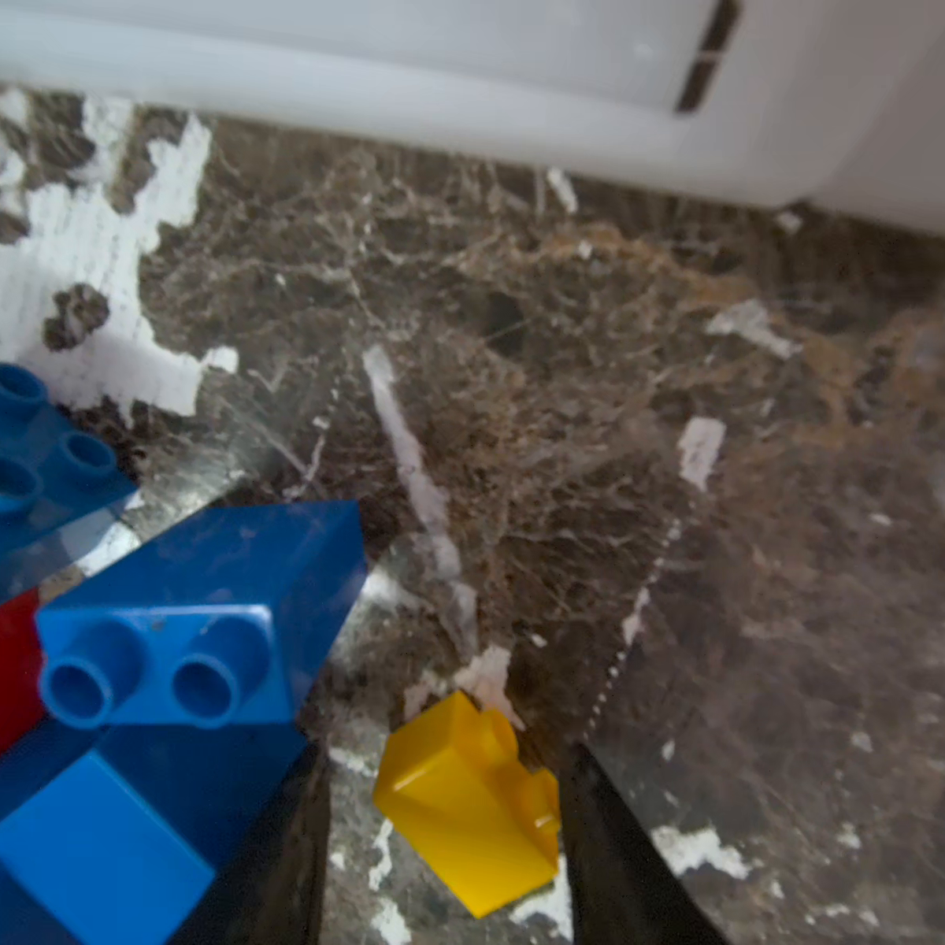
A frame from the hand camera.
If the wrist rolled 180 degrees so the camera is upside down, would the blue brick near (122, 841) show up to the right or left of the yellow brick near (457, 795)?
(A) left (B) right
B

Passing an item from the spot of the blue brick near (122, 841) to the spot of the yellow brick near (457, 795), which image direction does it move: left or right?
(A) left (B) right
B

